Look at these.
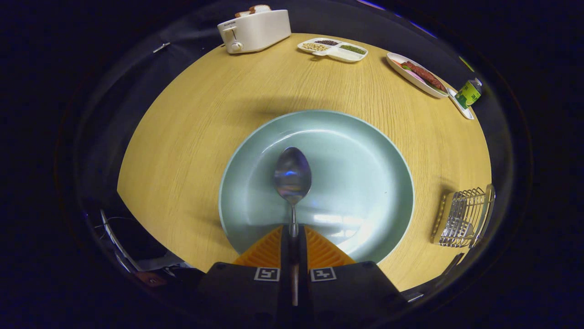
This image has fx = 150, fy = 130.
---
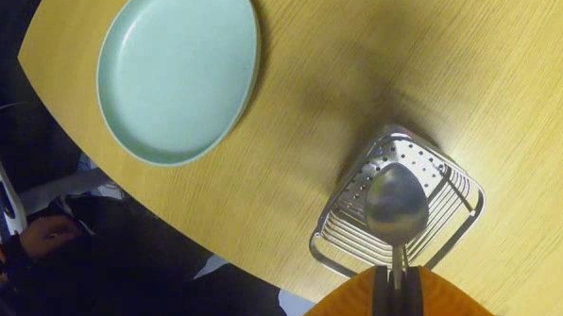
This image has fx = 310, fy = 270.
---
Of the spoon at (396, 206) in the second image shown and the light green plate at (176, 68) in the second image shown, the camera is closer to the spoon.
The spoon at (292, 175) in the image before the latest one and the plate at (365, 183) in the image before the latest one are eight centimetres apart.
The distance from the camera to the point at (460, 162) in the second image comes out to twenty-three centimetres.
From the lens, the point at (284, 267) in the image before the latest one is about seven centimetres away.
